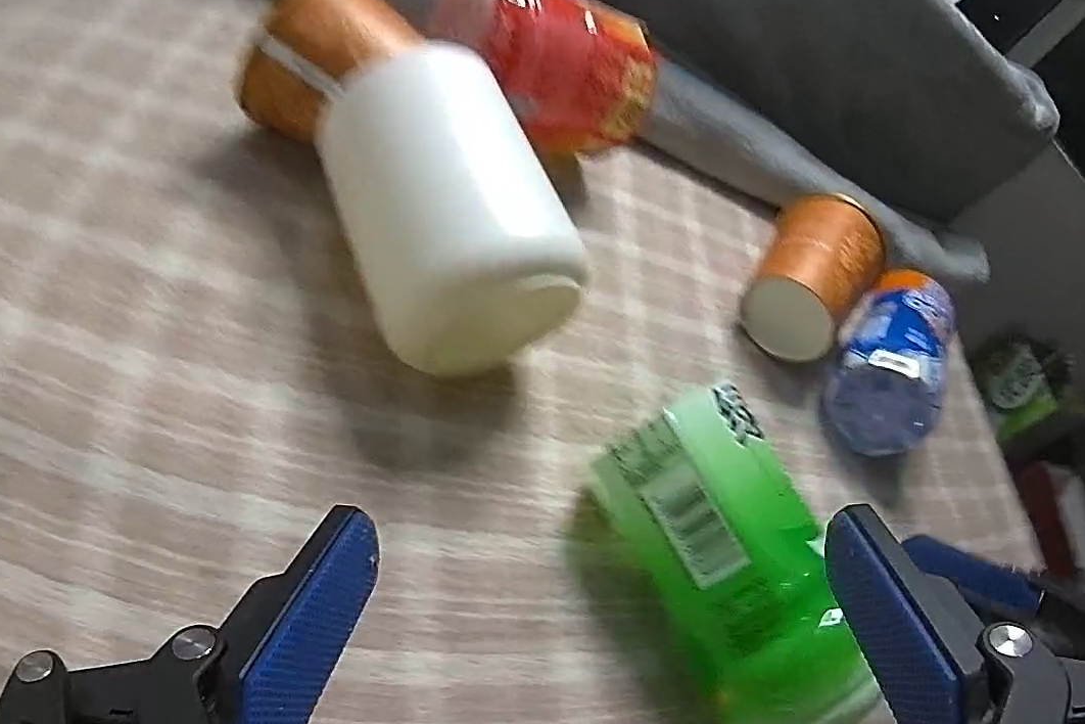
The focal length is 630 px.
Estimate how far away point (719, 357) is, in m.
0.301
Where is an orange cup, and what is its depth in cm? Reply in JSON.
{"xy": [828, 249], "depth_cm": 30.6}
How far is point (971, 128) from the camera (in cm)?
43.1
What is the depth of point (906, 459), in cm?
34.9
